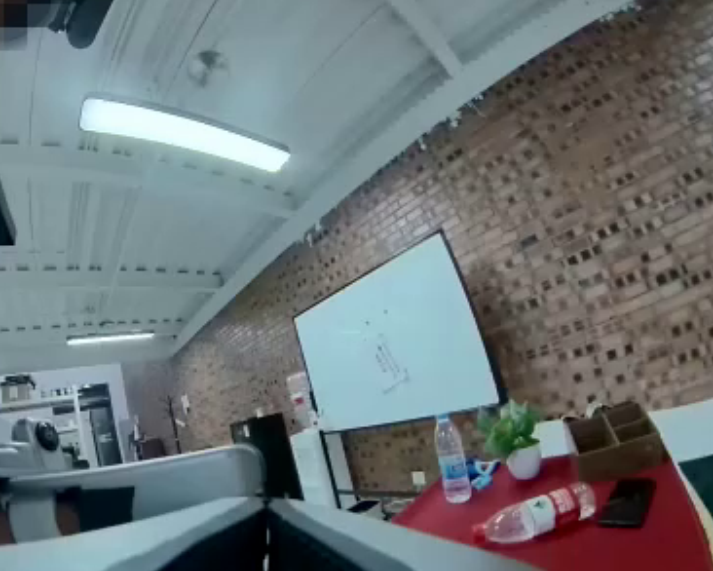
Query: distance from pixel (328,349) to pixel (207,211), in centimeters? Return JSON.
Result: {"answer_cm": 176.5}
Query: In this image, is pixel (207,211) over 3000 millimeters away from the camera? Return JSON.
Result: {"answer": false}
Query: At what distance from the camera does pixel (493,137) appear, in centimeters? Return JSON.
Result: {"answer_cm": 179.5}
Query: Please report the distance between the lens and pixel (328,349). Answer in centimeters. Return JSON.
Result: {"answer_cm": 199.1}
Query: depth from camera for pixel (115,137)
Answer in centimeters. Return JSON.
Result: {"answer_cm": 149.6}
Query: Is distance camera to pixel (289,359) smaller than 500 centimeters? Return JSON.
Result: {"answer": true}
